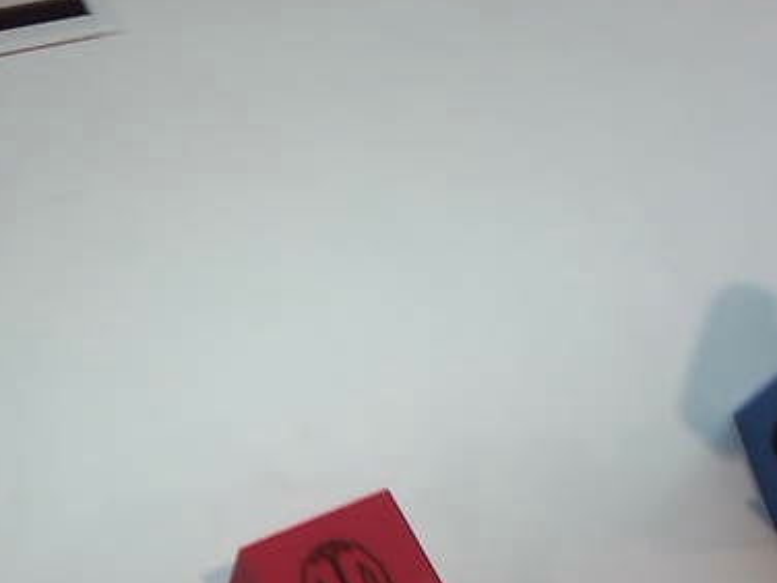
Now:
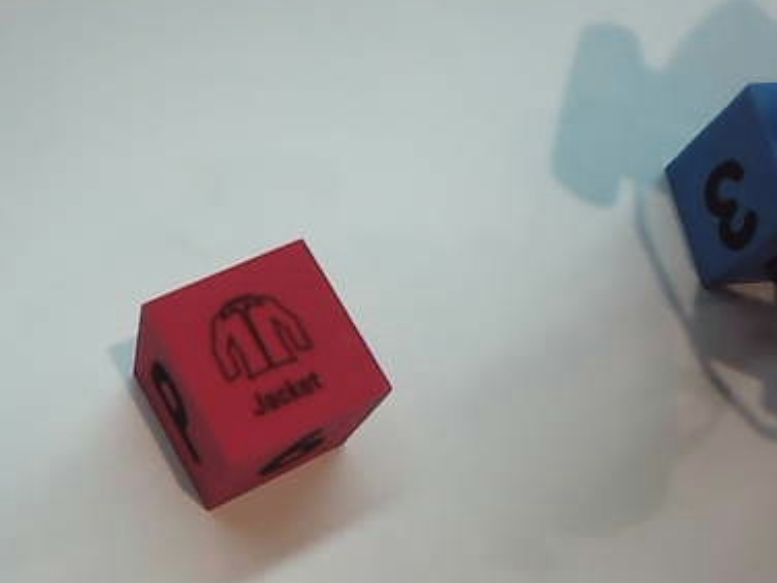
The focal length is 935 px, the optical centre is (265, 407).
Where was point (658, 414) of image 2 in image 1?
out of view
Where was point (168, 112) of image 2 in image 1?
[267, 357]
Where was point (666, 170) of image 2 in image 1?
[735, 418]
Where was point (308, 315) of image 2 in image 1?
[392, 561]
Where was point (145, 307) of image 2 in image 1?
[242, 551]
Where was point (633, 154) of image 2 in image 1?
[702, 399]
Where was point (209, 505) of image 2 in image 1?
out of view
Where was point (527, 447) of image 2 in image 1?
out of view
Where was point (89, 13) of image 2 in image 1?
[202, 270]
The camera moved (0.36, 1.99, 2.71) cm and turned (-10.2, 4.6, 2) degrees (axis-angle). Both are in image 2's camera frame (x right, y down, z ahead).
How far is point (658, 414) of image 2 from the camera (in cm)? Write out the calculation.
Match in image 1: out of view, so can't triangulate
Depth by eye: about 32.7 cm
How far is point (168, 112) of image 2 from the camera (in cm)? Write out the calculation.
Match in image 1: (267, 357)
Lens distortion: small
With the camera's turn undone = (267, 357) rotated by (10.2, -4.6, -2) degrees = (186, 187)
Shift in y = 187 - 112 = 75 px
Pixels from centre = 187 - 407 = -220 px
Depth = (focal length * move down - pixels from centre * move ahead) / shift = (935 * 1.99 - (-220) * 2.71) / 75 = (1860.65 - (-596.2)) / 75 = 2456.85 / 75 = 32.8 cm
